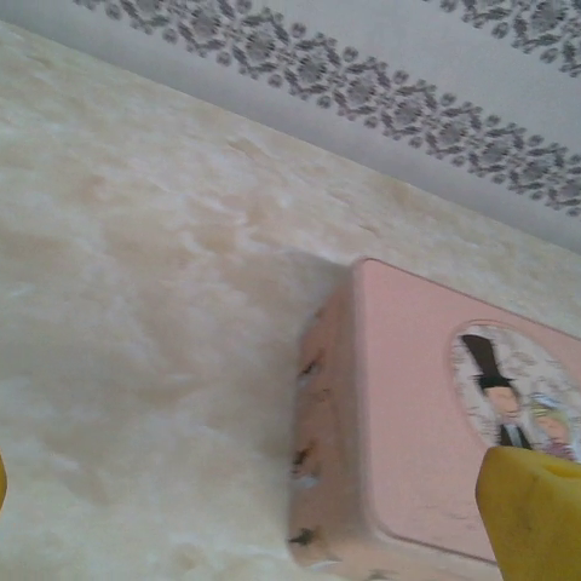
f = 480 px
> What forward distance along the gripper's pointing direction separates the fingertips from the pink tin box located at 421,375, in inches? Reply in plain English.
In the gripper's forward direction, the gap from the tips to the pink tin box located at 421,375 measures 6.1 in.
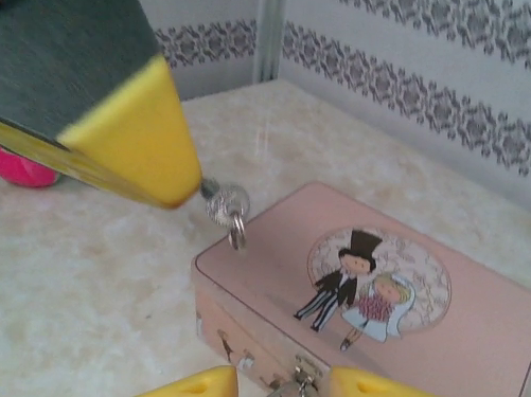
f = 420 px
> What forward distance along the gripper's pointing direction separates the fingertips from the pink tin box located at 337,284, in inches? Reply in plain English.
In the gripper's forward direction, the gap from the tips to the pink tin box located at 337,284 measures 8.1 in.
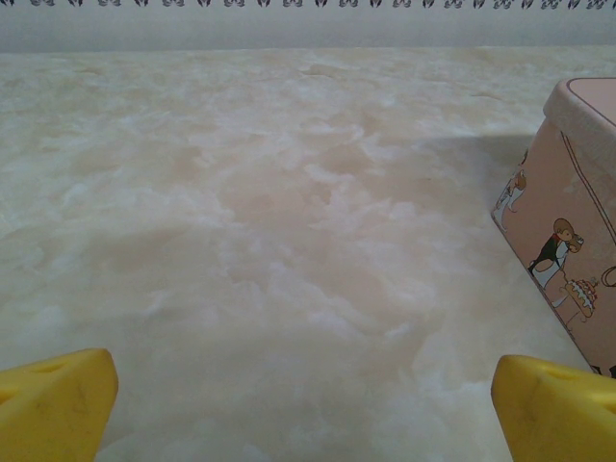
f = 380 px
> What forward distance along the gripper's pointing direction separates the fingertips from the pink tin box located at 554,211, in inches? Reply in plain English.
In the gripper's forward direction, the gap from the tips to the pink tin box located at 554,211 measures 4.1 in.
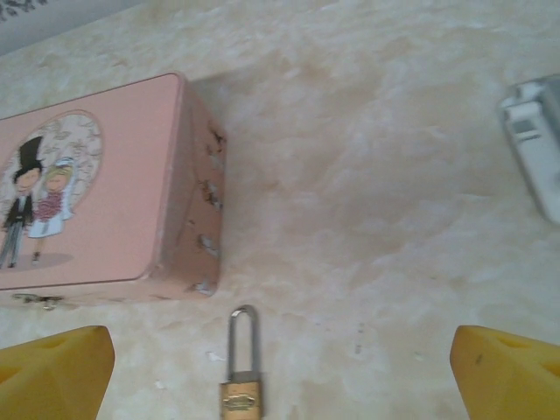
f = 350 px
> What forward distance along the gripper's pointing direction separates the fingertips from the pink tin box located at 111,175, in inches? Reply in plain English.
In the gripper's forward direction, the gap from the tips to the pink tin box located at 111,175 measures 7.1 in.
